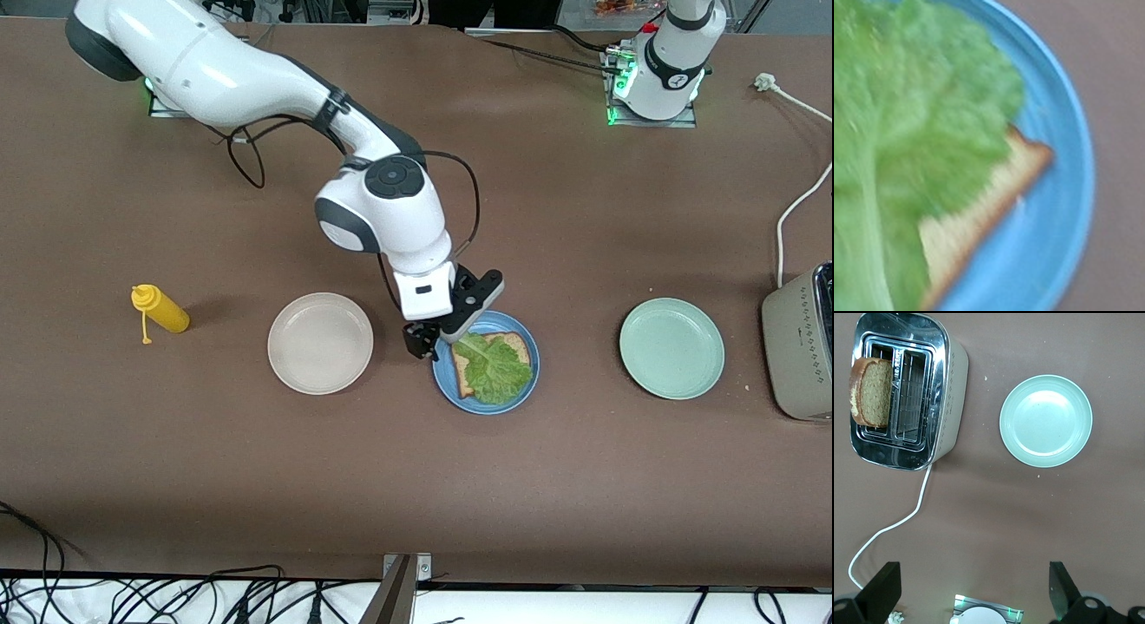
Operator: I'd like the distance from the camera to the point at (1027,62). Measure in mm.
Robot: Maybe 304 millimeters.
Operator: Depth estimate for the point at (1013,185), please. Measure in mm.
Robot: About 294 millimeters from the camera.
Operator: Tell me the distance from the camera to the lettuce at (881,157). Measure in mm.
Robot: The lettuce at (881,157) sits about 268 millimeters away.
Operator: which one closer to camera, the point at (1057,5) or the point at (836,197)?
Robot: The point at (836,197), I think.
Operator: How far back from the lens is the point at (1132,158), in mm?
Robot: The camera is 321 millimeters from the point at (1132,158).
